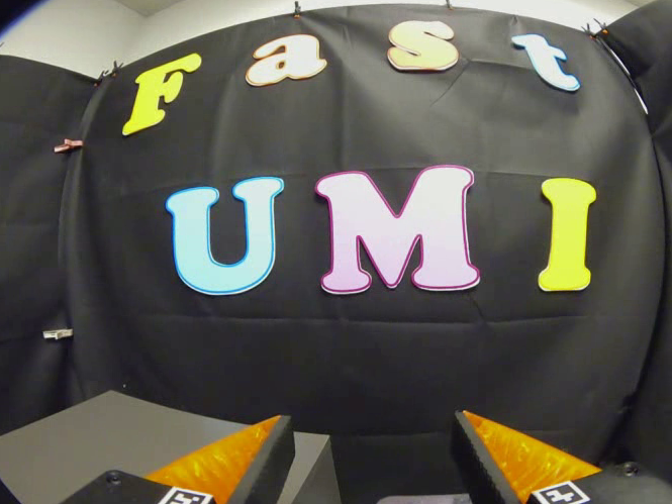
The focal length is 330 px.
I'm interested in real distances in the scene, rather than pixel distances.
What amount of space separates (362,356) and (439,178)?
0.507 metres

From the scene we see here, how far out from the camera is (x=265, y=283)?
31.05 inches

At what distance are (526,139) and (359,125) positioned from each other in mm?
411

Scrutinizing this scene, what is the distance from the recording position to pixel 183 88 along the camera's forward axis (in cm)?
84.9

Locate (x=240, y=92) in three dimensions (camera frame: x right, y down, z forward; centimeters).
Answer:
(-28.1, -52.4, 81.2)

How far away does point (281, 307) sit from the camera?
78.0 cm

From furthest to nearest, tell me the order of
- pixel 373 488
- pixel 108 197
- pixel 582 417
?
pixel 108 197 > pixel 373 488 > pixel 582 417

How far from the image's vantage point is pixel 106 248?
893 millimetres

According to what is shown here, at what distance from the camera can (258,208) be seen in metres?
0.794

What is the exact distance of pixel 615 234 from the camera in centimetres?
61.9

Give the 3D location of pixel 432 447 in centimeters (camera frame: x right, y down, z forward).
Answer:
(24.3, 58.7, 69.8)

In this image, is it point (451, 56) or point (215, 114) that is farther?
point (215, 114)

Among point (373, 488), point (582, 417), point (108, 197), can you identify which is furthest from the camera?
point (108, 197)

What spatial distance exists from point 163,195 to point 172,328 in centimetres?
43.2

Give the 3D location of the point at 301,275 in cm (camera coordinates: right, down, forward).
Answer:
(-8.1, 6.1, 77.2)

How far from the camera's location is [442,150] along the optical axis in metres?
0.713

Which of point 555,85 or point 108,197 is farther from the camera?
point 108,197

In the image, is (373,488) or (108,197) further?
(108,197)

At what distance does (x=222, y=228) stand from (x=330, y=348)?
0.436 m

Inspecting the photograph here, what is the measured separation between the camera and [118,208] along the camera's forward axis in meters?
0.884

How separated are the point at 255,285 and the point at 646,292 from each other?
41.15 inches

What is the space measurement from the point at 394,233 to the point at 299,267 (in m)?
0.236

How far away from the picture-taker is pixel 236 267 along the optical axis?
80.2cm
